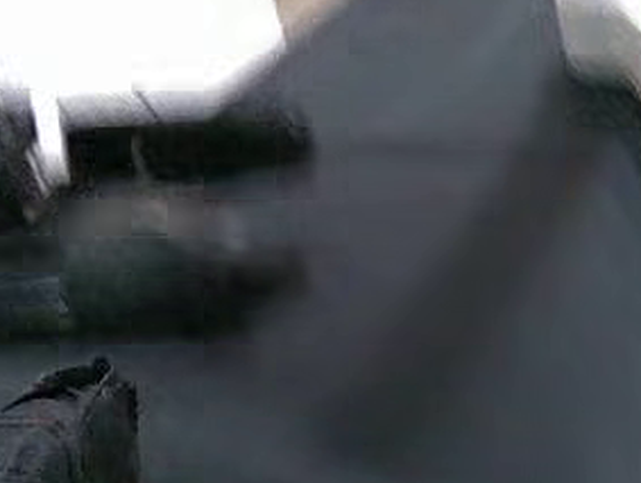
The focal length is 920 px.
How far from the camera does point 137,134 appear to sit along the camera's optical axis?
0.270 meters

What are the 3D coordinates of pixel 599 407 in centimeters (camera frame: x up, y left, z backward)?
(-4.4, -7.4, -24.0)

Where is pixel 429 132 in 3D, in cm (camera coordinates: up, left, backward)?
(4.8, -4.9, -41.0)

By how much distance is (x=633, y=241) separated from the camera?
30.0cm

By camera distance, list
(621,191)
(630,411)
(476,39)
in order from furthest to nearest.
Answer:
(476,39), (621,191), (630,411)

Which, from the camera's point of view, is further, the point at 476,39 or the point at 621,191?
the point at 476,39

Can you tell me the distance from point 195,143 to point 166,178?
1.4cm

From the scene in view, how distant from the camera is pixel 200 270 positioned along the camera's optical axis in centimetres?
21.4

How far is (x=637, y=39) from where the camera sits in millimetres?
381

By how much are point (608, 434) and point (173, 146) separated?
0.146 metres

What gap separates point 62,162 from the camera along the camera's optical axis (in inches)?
10.18

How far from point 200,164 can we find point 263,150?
0.019 meters

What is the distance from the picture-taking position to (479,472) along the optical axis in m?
0.231

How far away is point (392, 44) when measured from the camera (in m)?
0.513

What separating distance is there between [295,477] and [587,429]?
7.8cm

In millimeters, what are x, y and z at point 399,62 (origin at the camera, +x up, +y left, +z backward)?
(93, -42, -488)

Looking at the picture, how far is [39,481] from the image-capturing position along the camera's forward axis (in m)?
0.078

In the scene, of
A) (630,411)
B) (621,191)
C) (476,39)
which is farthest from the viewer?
(476,39)

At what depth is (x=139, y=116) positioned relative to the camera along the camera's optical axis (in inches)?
10.63

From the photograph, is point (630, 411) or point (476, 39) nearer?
point (630, 411)

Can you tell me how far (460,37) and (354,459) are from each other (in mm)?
307

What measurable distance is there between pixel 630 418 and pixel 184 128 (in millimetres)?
148
